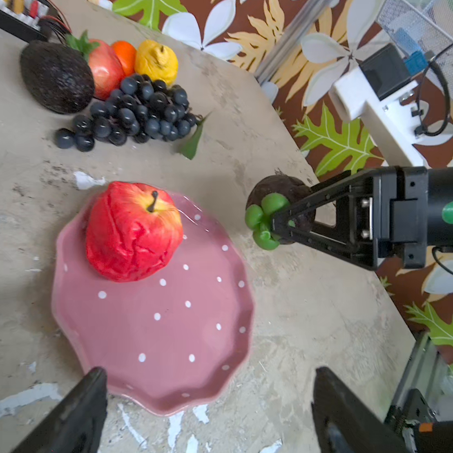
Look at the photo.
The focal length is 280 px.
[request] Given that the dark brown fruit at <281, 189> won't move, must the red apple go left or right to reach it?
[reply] right
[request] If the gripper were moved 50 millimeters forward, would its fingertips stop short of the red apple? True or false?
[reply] True
